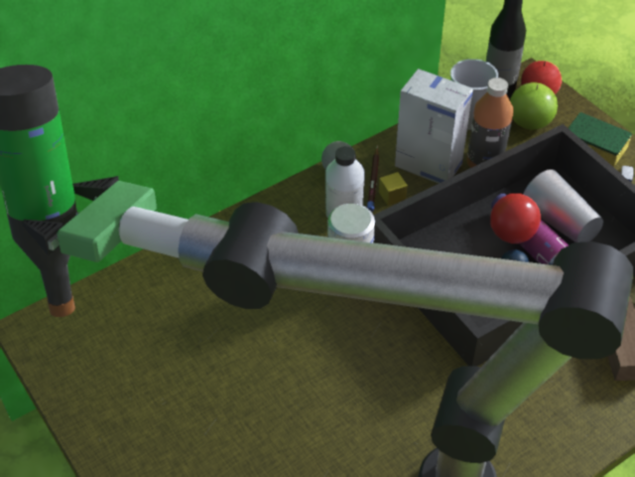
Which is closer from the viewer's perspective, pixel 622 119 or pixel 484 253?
pixel 484 253

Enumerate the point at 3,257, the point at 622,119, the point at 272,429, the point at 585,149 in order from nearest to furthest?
1. the point at 272,429
2. the point at 585,149
3. the point at 3,257
4. the point at 622,119

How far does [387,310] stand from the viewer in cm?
145.7

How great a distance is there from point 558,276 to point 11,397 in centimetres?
139.5

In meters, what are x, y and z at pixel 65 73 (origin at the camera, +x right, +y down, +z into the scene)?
(-0.397, -0.261, 1.564)

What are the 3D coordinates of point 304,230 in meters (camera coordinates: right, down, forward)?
(-0.021, -0.013, 1.561)

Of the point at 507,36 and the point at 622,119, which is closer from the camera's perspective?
the point at 507,36

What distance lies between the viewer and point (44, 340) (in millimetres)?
1425

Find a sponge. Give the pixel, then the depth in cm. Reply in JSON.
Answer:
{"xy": [601, 137], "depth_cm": 164.9}

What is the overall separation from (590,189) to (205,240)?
81.3cm

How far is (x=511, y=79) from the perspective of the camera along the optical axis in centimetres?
171.7

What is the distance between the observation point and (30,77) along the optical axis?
1032 mm

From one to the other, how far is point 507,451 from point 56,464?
40.95 inches

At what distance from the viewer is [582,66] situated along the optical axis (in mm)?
2784

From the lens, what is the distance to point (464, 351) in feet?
4.536

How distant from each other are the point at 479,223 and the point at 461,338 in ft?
0.842

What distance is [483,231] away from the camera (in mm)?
1554

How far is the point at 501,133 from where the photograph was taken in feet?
5.171
